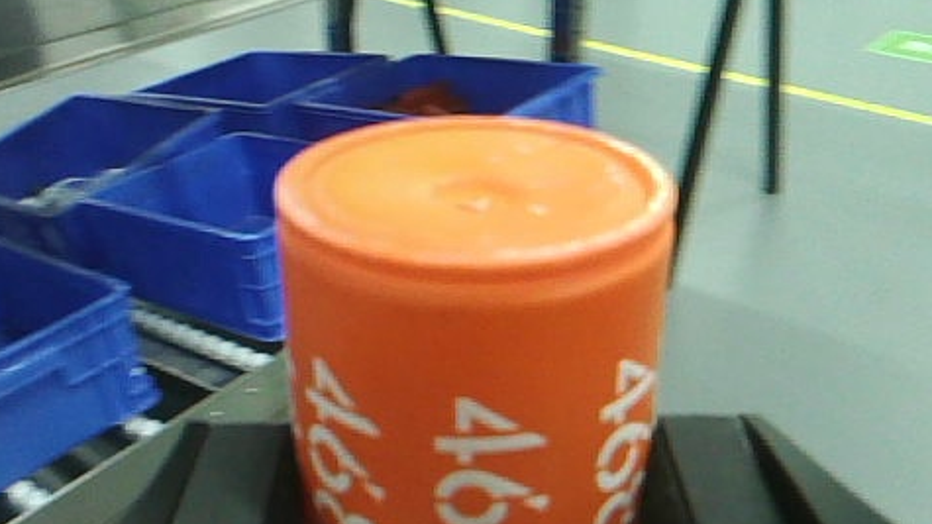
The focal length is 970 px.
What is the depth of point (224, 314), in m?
1.251
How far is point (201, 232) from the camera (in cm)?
118.2
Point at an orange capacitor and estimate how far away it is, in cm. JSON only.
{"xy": [471, 371], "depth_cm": 8.9}
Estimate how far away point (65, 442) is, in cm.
110.6
